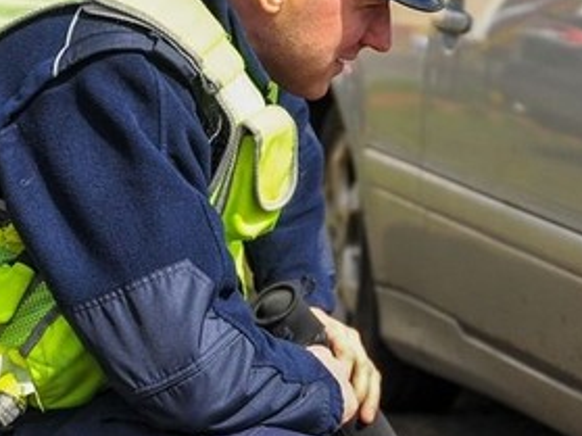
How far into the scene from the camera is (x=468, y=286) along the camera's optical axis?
184 inches

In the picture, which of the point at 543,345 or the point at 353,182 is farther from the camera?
the point at 353,182

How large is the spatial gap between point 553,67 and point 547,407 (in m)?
0.64

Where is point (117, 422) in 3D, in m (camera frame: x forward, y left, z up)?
(3.11, 0.22, -0.25)

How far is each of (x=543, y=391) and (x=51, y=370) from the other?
1.60m

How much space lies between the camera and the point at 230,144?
3059 mm

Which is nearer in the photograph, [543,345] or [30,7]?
[30,7]

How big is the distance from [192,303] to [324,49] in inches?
15.7

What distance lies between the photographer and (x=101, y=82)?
2.93 metres

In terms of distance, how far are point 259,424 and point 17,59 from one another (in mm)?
544

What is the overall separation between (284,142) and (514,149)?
4.57 ft

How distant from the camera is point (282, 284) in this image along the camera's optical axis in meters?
3.37

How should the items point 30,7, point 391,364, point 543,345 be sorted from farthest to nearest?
1. point 391,364
2. point 543,345
3. point 30,7

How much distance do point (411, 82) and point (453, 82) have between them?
0.23 meters

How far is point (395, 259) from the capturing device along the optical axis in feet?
16.7

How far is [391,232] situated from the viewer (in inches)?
200

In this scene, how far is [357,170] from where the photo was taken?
17.3ft

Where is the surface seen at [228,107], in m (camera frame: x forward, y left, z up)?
(3.01, 0.08, 0.13)

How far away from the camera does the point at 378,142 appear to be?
5.11m

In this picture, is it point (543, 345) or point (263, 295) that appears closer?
point (263, 295)

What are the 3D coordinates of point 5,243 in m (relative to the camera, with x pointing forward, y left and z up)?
(3.04, 0.35, -0.03)

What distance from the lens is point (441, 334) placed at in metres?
4.91

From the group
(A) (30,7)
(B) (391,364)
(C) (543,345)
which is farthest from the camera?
(B) (391,364)
